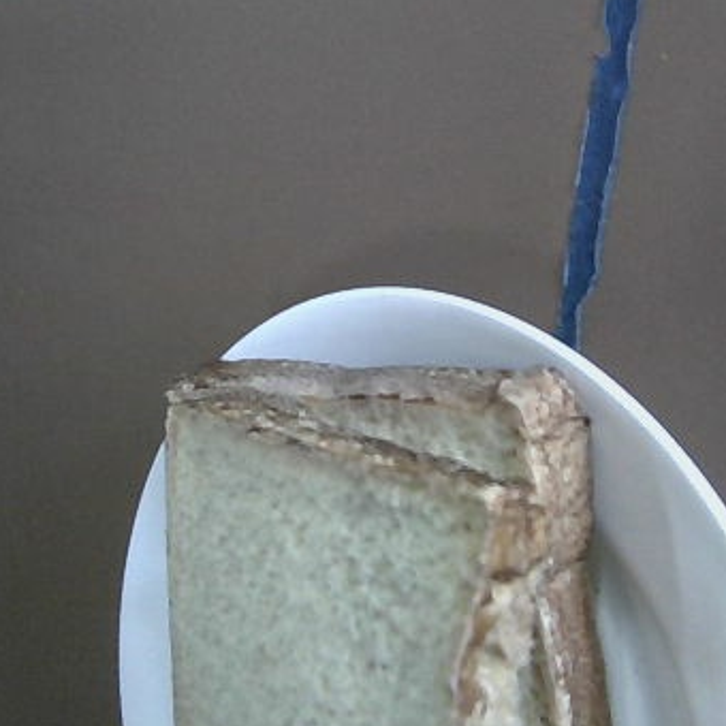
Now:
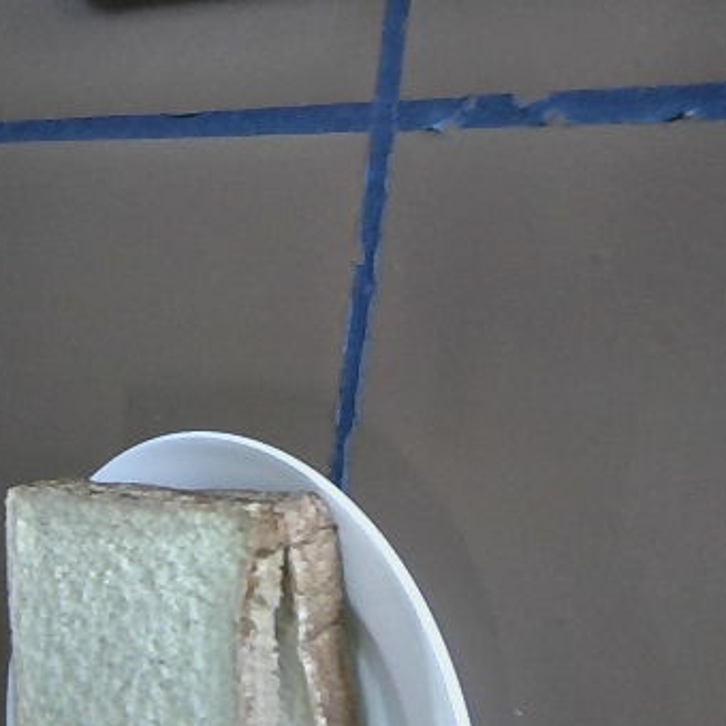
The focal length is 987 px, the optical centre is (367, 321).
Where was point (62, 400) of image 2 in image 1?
[188, 268]
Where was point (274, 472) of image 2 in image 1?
[490, 341]
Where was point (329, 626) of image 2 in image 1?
[574, 563]
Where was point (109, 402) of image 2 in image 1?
[246, 268]
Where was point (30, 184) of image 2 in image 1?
[148, 5]
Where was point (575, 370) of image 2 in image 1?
out of view
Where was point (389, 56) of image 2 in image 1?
out of view
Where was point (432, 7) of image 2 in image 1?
out of view
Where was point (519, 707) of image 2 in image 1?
out of view
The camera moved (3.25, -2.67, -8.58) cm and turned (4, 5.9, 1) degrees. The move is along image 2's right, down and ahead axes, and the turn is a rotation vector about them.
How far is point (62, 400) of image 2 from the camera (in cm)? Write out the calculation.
Match in image 1: (188, 268)
Lens distortion: small
Corrected for the turn = (188, 268) rotated by (-4, -5.9, -1) degrees = (81, 341)
Disparity in y = 341 - 400 = -59 px
Pixels from centre = 341 - 321 = 20 px
Depth = (focal length · move down - pixels from centre · move ahead) / disparity = (987 · (-2.67) - 20 · (-8.58)) / (-59) = (-2635.29 - (-171.6)) / (-59) = -2463.69 / (-59) = 41.8 cm
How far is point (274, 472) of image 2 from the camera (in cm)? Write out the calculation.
Match in image 1: (490, 341)
Lens distortion: small
Corrected for the turn = (490, 341) rotated by (-4, -5.9, -1) degrees = (389, 409)
Disparity in x = 389 - 274 = 115 px
Pixels from centre = 389 - 367 = 22 px
Depth = (focal length · move right - pixels from centre · move ahead) / disparity = (987 · 3.25 - 22 · (-8.58)) / 115 = (3207.75 - (-188.76)) / 115 = 3396.51 / 115 = 29.5 cm
